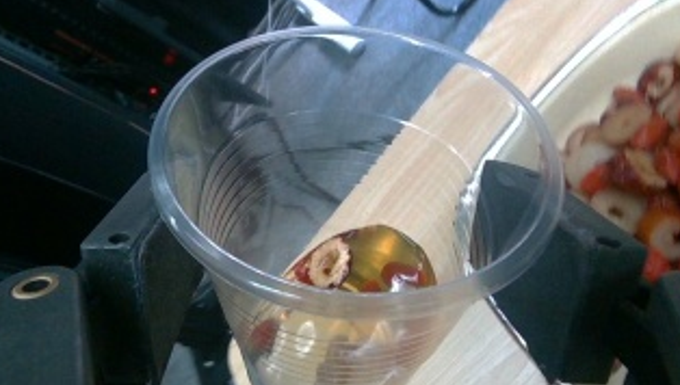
Depth of the spot at (x=98, y=178) from the viewer (centimeters)? 118.2cm
Please tell me the depth of the spot at (x=629, y=122) as seen from the camera. Measure in centimeters. 15.9cm
Depth estimate for the spot at (x=141, y=87), please. Measure in centimeters. 179.7cm
If I'm looking through this camera, how far away is the spot at (x=471, y=24) (centimeters)? 123.5cm
Between the spot at (x=438, y=3) and the spot at (x=94, y=275), which is at greater depth? the spot at (x=438, y=3)
